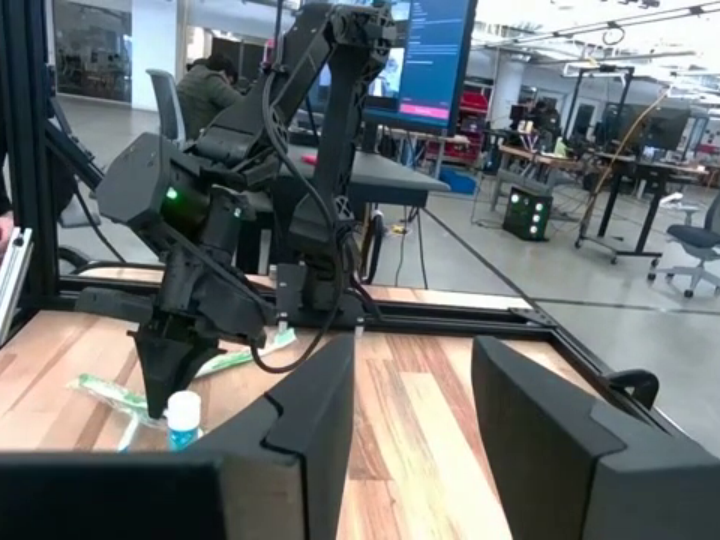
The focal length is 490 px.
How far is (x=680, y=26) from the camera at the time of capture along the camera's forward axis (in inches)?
185.07

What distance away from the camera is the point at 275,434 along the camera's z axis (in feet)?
0.209

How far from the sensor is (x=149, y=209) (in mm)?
369

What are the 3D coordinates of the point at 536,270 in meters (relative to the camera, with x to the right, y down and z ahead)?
(1.505, 0.007, 4.117)

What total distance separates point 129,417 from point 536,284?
3.674m

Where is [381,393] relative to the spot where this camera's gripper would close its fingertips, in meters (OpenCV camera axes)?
(0.014, 0.128, 0.466)

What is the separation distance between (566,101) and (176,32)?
4057mm

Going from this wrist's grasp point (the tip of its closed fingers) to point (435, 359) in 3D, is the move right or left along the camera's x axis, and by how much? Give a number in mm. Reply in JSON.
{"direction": "right", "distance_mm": 93}

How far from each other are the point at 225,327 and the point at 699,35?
5.971 metres

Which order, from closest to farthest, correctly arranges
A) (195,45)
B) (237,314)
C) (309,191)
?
(237,314)
(309,191)
(195,45)

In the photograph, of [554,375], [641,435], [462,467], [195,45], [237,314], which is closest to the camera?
[641,435]

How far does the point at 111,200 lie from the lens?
38.6 centimetres

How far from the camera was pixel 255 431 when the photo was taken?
0.064 metres

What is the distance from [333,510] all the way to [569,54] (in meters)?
5.890

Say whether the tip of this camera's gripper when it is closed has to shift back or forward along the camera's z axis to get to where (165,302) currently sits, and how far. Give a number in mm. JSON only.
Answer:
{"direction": "forward", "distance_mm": 289}

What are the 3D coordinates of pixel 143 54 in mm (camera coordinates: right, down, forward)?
(-2123, -2109, 4777)

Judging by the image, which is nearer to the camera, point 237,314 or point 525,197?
point 237,314

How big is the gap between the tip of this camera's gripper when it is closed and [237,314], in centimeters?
33.4

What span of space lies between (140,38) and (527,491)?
5.604 meters

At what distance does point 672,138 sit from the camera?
177.03 inches

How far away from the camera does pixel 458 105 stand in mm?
979

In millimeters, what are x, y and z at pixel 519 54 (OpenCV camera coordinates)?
(1697, -2283, 5113)

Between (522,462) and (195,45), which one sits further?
(195,45)

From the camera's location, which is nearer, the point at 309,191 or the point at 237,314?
the point at 237,314

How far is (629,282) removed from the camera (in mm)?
4195

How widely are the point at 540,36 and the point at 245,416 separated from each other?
228.23 inches

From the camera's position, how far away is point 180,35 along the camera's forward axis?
469.8cm
